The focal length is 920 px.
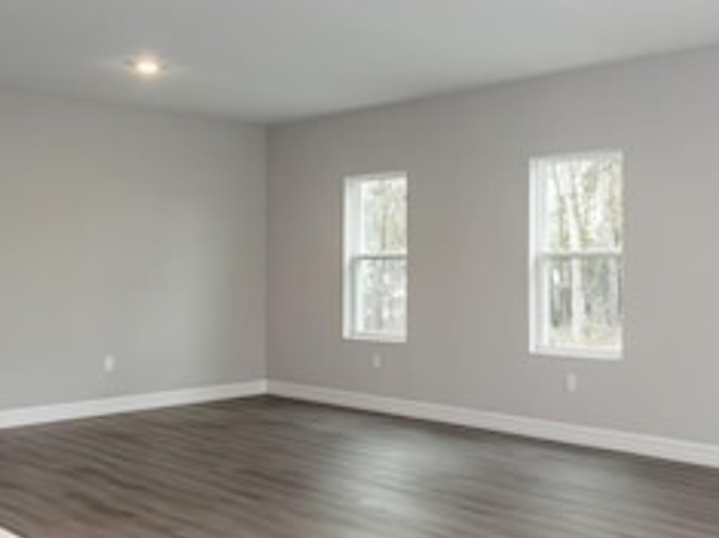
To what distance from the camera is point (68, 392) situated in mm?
8323

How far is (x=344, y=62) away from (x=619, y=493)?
3.37m

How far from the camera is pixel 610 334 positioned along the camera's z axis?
245 inches

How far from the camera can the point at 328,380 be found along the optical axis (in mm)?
8685

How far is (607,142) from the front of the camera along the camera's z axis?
6131 mm

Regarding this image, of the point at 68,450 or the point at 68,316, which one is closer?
the point at 68,450

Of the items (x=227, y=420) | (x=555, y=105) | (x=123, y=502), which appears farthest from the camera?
(x=227, y=420)

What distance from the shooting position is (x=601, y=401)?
243 inches

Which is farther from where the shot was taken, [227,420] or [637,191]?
[227,420]

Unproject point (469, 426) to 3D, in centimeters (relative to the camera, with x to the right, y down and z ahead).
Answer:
(89, 123, 717)

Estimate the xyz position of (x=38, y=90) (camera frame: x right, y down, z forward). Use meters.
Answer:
(-2.43, -1.43, 7.93)

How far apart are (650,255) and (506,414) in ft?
5.87

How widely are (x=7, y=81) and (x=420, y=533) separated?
502 centimetres

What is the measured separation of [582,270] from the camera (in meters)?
6.44

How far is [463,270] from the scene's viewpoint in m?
7.29

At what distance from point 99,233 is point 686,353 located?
5.17 m

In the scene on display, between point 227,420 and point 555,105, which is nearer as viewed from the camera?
point 555,105

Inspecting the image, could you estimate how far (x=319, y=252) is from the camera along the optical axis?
8798mm

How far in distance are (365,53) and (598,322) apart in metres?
2.44

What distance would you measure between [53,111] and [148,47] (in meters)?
2.33

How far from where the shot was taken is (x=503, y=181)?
6.94 metres

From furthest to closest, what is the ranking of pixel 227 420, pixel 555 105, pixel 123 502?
pixel 227 420 > pixel 555 105 > pixel 123 502

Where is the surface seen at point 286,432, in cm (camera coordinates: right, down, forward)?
(-49, 123, 726)
